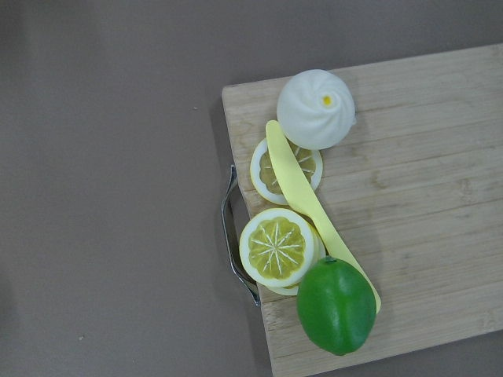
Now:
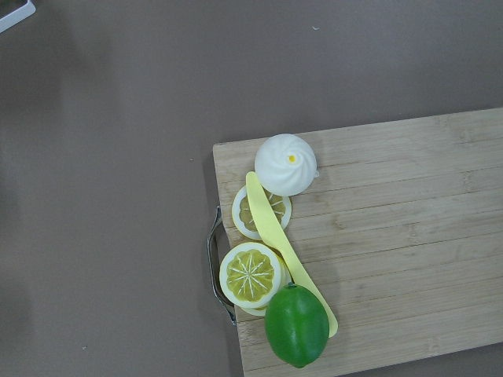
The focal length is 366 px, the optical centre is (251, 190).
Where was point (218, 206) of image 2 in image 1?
[232, 165]
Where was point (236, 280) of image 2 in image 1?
[261, 255]
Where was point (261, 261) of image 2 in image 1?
[289, 230]
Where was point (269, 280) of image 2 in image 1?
[300, 253]
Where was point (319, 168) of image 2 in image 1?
[356, 113]
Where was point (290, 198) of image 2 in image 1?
[321, 152]
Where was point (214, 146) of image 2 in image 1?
[224, 90]
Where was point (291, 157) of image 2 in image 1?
[325, 99]
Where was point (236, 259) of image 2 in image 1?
[259, 229]
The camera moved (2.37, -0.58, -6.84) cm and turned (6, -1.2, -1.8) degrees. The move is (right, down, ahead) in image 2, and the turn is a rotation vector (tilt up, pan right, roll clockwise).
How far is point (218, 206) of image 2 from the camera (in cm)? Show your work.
In image 1: (232, 165)
Lens distortion: small
Corrected for the turn = (232, 165) rotated by (-6, 1.2, 1.8) degrees = (240, 203)
Disparity in x = 240 - 218 = 22 px
Pixels from centre = 240 - 251 = -11 px
Depth = (focal length * move right - pixels from centre * move ahead) / disparity = (366 * 2.37 - (-11) * (-6.84)) / 22 = (867.42 - 75.24) / 22 = 792.18 / 22 = 36.0 cm
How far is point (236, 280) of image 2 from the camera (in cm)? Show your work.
In image 1: (261, 255)
Lens distortion: small
Corrected for the turn = (261, 255) rotated by (-6, 1.2, 1.8) degrees = (266, 296)
Disparity in x = 266 - 236 = 30 px
Pixels from centre = 266 - 251 = 15 px
Depth = (focal length * move right - pixels from centre * move ahead) / disparity = (366 * 2.37 - 15 * (-6.84)) / 30 = (867.42 - (-102.6)) / 30 = 970.02 / 30 = 32.3 cm
